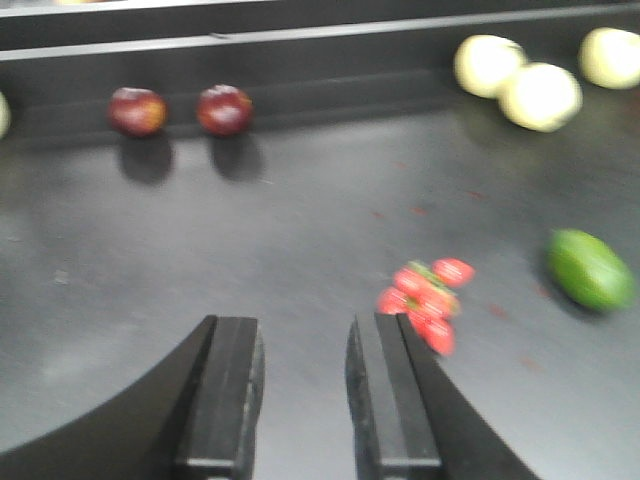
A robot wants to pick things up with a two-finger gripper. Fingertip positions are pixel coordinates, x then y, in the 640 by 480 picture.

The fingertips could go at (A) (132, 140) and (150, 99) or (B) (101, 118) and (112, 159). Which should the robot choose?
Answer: A

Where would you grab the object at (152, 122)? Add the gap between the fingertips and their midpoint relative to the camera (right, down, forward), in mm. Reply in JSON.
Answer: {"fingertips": [[106, 115], [163, 127]], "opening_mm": 79, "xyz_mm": [-214, -120, 610]}

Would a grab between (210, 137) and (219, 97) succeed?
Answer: Yes

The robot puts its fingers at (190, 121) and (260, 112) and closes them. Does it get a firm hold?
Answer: Yes

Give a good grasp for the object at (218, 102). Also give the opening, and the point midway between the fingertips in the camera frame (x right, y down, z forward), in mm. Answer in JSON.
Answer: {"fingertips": [[191, 118], [259, 114]], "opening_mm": 85, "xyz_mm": [-104, -129, 623]}

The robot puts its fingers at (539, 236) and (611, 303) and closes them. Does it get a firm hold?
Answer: No

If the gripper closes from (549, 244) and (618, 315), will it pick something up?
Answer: Yes

